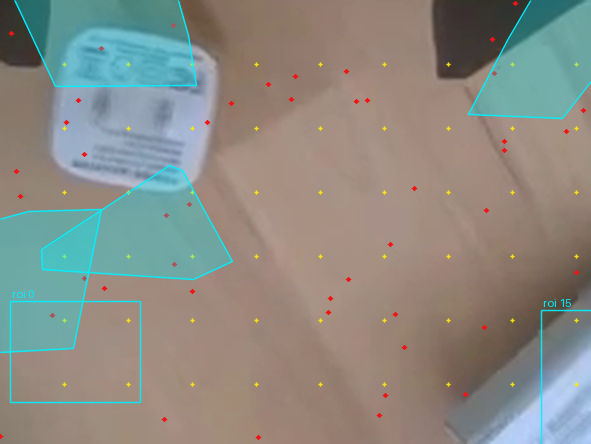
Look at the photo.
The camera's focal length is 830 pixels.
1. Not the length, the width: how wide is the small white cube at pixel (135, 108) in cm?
3.2cm
